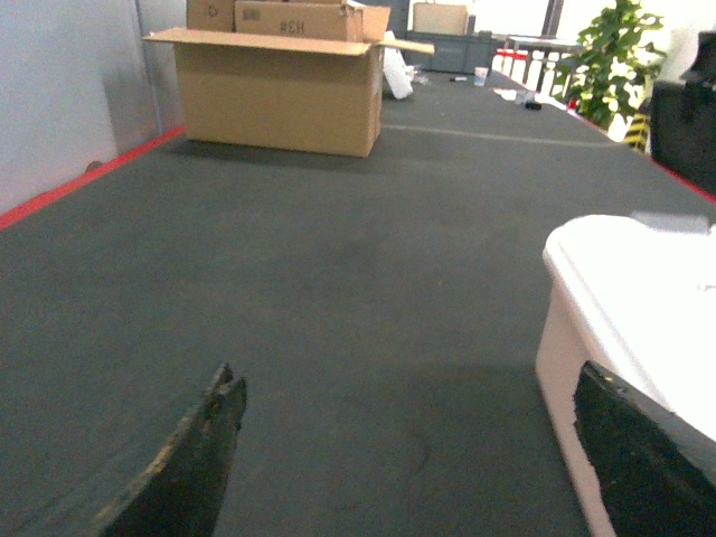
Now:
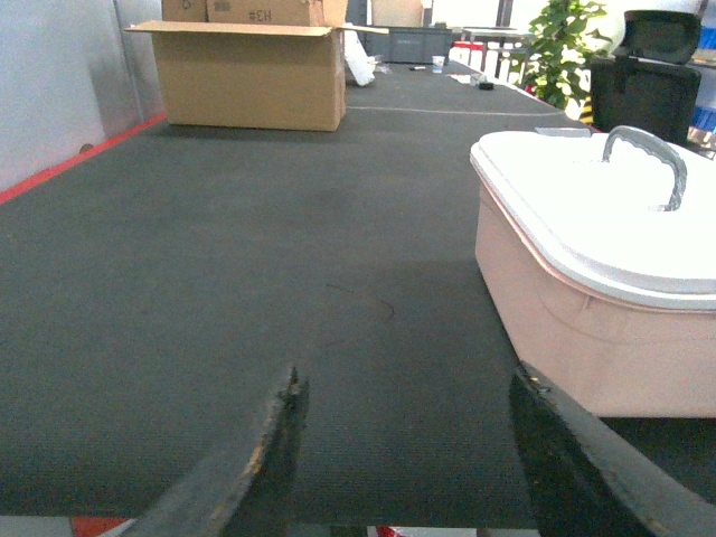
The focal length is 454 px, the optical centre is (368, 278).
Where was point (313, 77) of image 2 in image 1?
[347, 98]
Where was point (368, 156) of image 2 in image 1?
[403, 193]
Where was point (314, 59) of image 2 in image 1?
[350, 79]
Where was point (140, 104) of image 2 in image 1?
[159, 116]
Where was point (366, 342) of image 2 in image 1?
[389, 511]
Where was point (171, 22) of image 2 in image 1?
[195, 31]
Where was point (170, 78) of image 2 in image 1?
[191, 91]
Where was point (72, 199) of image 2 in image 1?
[60, 238]
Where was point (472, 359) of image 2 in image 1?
out of view
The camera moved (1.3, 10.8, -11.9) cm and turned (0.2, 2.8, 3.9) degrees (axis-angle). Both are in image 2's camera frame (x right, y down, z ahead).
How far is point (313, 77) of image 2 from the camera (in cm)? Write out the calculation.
Same point in image 1: (347, 98)
Lens distortion: small
Corrected for the turn = (347, 98) rotated by (-0.2, -2.8, -3.9) degrees = (313, 102)
Parallax in y = 102 - 77 = 25 px
Pixels from centre = 102 - 278 = -176 px
Depth = (focal length · move down - pixels from centre · move ahead) / parallax = (454 · 10.8 - (-176) · (-11.9)) / 25 = (4903.2 - 2094.4) / 25 = 2808.8 / 25 = 112.4 cm
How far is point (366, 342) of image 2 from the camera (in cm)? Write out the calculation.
Same point in image 1: (389, 511)
Lens distortion: small
Corrected for the turn = (389, 511) rotated by (-0.2, -2.8, -3.9) degrees = (383, 511)
Parallax in y = 511 - 342 = 169 px
Pixels from centre = 511 - 278 = 233 px
Depth = (focal length · move down - pixels from centre · move ahead) / parallax = (454 · 10.8 - 233 · (-11.9)) / 169 = (4903.2 - (-2772.7)) / 169 = 7675.9 / 169 = 45.4 cm
